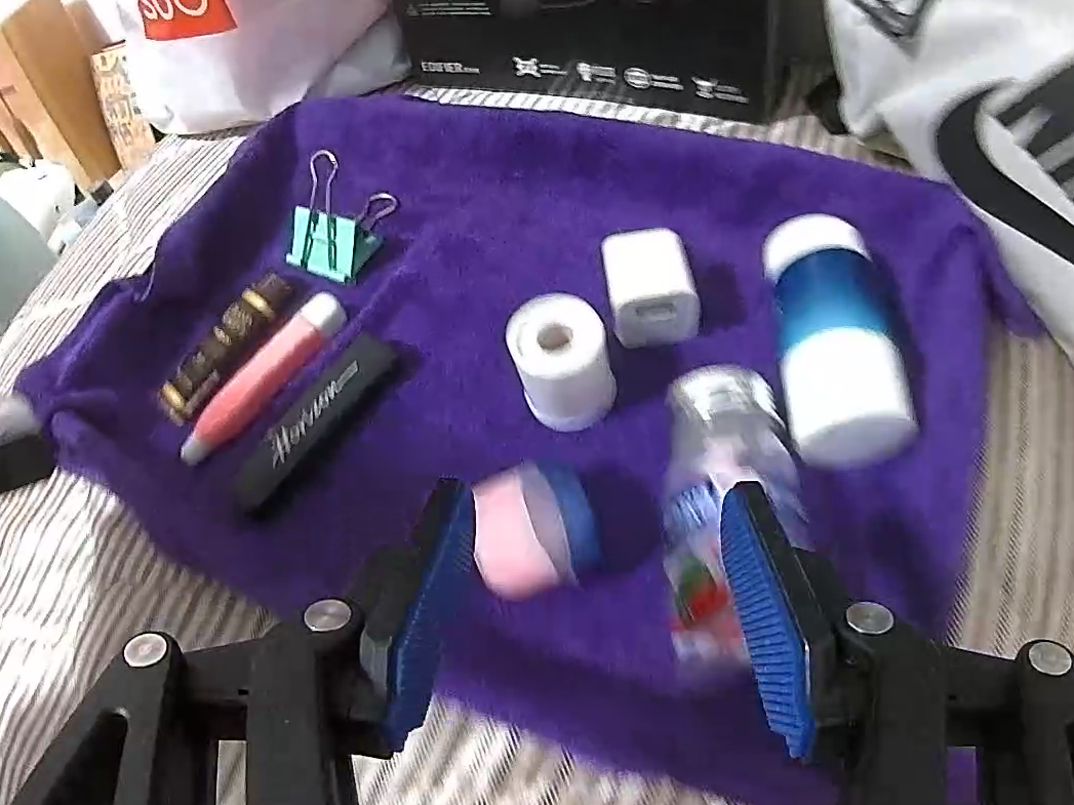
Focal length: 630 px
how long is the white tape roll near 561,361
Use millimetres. About 44 millimetres
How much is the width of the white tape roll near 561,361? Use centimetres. About 2.7 centimetres
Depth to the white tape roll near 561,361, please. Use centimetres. About 18.3 centimetres
